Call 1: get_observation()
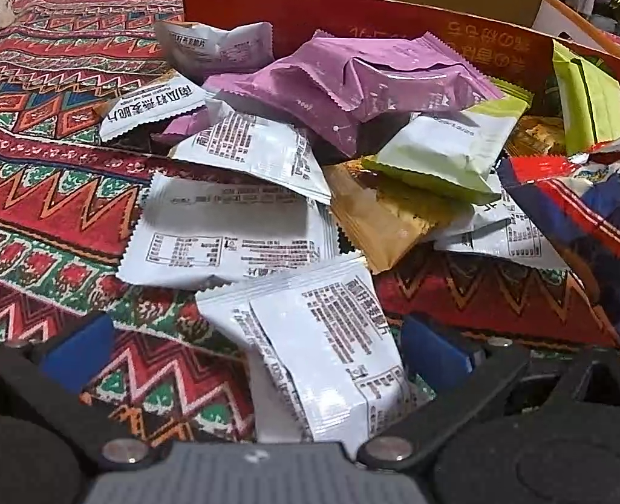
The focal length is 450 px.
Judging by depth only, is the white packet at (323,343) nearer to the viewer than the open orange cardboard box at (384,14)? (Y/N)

Y

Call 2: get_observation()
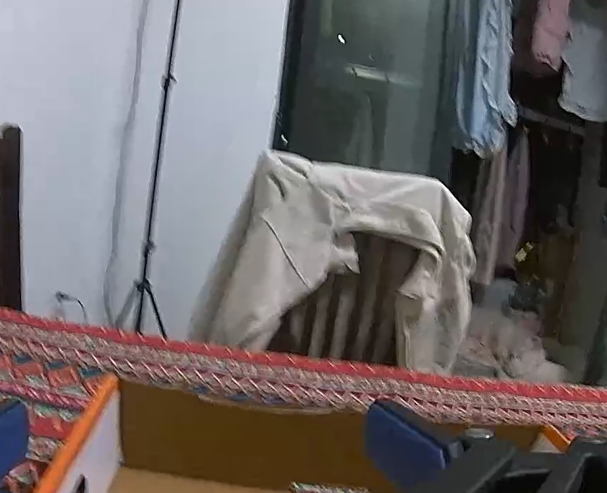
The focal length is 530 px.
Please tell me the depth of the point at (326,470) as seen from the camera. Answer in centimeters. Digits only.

34.3

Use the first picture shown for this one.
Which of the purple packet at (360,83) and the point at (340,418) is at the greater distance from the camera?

purple packet at (360,83)

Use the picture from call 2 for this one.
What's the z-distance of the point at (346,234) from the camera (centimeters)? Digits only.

113.4

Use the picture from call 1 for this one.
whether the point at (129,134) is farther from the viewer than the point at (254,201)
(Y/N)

Y

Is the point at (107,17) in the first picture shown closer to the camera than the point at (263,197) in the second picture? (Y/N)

Y

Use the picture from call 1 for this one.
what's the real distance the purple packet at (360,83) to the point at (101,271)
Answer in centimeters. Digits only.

13.4

